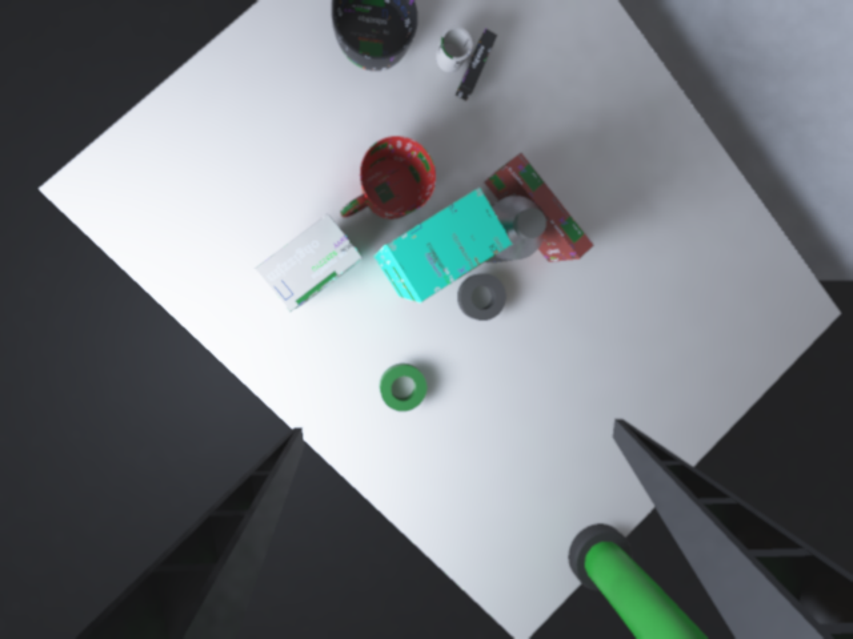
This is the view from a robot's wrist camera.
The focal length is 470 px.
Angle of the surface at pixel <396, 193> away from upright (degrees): 90
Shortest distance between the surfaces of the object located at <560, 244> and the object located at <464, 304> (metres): 0.071
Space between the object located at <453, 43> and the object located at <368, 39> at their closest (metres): 0.029
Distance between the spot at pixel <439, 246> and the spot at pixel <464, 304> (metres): 0.182
